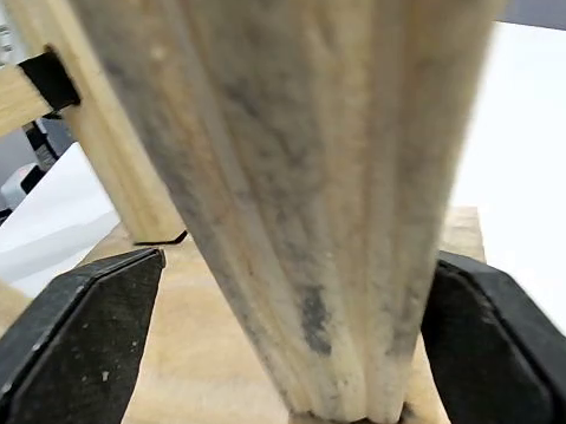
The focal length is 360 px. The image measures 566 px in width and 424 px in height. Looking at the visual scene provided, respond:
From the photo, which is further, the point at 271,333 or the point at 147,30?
the point at 271,333

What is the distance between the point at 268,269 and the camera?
0.07 m

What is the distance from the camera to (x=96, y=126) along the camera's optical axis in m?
0.22

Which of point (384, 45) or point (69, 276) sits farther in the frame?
point (69, 276)

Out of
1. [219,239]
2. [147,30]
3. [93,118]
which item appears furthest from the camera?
[93,118]

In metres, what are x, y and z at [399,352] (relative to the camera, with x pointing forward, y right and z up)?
(0.079, 0.026, -0.032)

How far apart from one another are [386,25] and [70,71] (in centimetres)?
21.9

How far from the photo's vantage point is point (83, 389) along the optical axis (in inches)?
2.38

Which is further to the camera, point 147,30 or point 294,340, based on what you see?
point 294,340

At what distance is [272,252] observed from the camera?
0.06 meters

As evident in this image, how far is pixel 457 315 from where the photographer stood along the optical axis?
0.222ft

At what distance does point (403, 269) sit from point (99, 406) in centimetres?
6.1

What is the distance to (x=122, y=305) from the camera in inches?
3.05

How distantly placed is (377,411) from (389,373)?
25mm

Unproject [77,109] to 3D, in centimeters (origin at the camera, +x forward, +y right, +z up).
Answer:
(21.9, -12.2, 6.1)

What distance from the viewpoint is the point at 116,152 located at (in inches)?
9.09

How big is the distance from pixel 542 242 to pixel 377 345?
6.15 inches

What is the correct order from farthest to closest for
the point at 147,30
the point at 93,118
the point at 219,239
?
the point at 93,118, the point at 219,239, the point at 147,30

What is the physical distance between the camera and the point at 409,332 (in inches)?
2.96

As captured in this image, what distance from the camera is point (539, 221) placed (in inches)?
7.80

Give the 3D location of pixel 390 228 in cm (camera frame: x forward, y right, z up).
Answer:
(5.8, 1.7, -0.3)

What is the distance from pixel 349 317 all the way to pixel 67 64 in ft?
0.71

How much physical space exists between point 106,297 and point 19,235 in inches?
14.83
